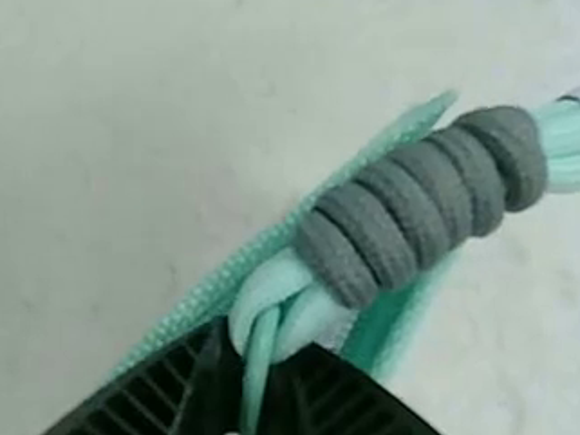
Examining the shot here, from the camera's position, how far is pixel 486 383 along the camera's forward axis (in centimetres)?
32.4

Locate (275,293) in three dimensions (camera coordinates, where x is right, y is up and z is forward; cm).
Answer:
(-0.2, -1.2, 13.1)

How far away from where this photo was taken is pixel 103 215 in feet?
1.170

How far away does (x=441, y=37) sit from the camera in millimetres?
369

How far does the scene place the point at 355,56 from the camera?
0.369 metres

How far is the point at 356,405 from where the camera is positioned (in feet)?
0.384

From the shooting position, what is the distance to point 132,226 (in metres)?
0.354

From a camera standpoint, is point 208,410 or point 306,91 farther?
point 306,91

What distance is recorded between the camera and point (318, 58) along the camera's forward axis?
0.370 metres

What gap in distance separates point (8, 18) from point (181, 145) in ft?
0.349

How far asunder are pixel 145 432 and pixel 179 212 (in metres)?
0.248

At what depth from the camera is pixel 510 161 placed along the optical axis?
5.31 inches

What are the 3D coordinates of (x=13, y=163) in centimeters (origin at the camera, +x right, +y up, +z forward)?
(-12.4, 2.4, 36.5)

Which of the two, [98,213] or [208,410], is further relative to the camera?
[98,213]

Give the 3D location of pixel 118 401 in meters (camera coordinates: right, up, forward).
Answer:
(-0.024, -0.026, 0.114)

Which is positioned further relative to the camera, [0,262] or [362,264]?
[0,262]

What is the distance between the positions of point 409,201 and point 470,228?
0.043ft

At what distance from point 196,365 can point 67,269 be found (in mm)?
241

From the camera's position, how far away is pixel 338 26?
0.372 meters

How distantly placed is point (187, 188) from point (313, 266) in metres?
0.232

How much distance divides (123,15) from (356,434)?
12.19 inches
